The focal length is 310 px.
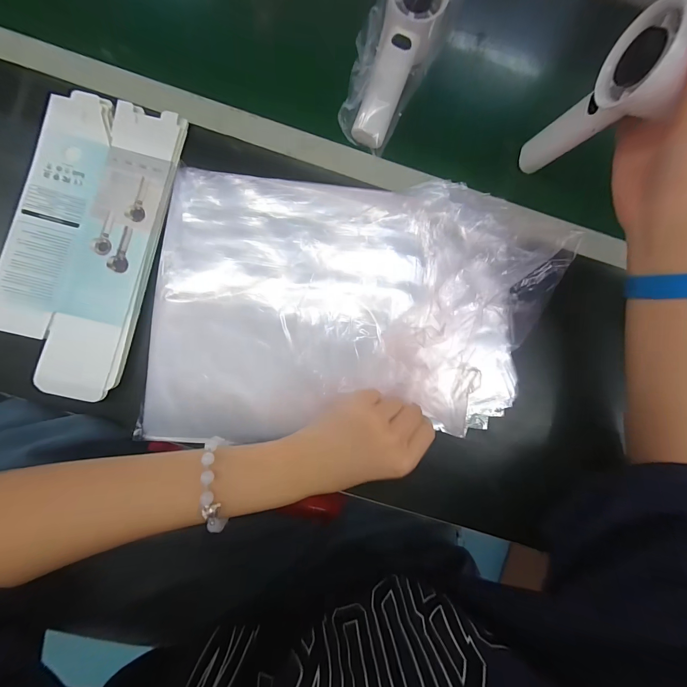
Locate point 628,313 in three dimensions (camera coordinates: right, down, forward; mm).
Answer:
(255, -27, 277)

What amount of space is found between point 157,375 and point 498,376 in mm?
331

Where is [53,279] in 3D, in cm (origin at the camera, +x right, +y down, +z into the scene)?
(-26.5, -5.9, 28.3)

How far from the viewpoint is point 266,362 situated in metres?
0.28

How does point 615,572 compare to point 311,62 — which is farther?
point 311,62

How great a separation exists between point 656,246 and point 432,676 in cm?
37.1

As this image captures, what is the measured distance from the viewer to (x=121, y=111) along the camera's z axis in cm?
29.8

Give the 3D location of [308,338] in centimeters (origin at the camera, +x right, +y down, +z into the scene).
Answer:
(-3.1, -0.4, 27.6)

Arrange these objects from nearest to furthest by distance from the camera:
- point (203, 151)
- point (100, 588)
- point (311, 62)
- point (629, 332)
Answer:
point (100, 588) → point (629, 332) → point (203, 151) → point (311, 62)

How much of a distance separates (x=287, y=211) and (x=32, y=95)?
0.27 meters

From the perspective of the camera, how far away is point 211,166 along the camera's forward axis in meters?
0.31

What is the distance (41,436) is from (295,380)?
0.631 feet

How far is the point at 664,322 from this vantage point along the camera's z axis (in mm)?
254

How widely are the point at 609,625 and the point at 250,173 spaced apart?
1.455ft

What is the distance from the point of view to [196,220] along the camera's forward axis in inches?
11.54

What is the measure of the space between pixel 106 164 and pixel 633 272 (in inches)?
19.13

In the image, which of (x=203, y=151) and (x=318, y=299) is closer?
(x=318, y=299)

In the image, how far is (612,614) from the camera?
7.39 inches

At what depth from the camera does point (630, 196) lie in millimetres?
255

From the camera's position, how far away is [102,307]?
28.4 cm

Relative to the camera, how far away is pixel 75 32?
319 millimetres

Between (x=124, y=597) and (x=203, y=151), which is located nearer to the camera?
(x=124, y=597)

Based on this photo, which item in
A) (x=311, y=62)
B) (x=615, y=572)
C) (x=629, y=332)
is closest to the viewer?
(x=615, y=572)
